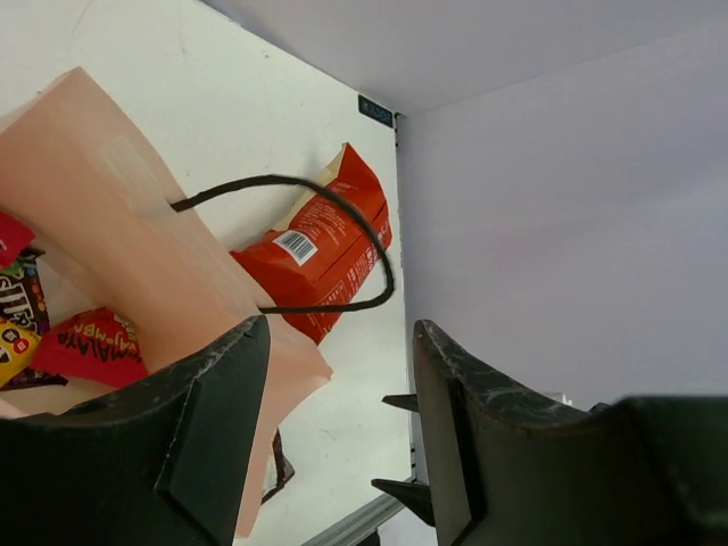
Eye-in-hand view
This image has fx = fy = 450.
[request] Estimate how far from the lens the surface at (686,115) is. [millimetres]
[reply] The surface at (686,115) sits about 628 millimetres away.
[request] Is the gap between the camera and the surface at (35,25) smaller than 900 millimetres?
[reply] Yes
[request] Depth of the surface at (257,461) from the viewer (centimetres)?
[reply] Depth: 24.2 centimetres.
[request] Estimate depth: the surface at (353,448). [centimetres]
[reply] The surface at (353,448) sits about 70.7 centimetres away.
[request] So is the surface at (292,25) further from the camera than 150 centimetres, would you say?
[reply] No
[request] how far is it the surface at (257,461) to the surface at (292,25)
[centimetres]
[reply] Roughly 56.9 centimetres.
